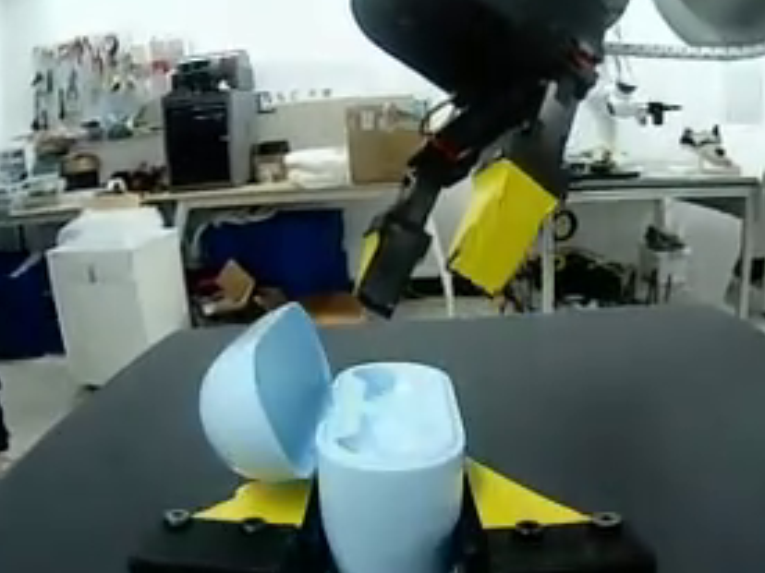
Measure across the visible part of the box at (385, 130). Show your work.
True span ≈ 32.5 cm
Edges: (385, 103), (385, 181)
Apparent span = 181 - 103 = 78 px
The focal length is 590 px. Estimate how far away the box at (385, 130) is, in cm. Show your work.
Distance from the camera = focal length × true span / apparent span = 590 × 32.5 / 78 = 245.8 cm
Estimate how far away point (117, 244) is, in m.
1.997
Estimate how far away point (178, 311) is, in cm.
232.2
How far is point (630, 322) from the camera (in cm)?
62.5
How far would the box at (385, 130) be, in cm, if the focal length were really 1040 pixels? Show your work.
Distance from the camera = focal length × true span / apparent span = 1040 × 32.5 / 78 = 433.3 cm
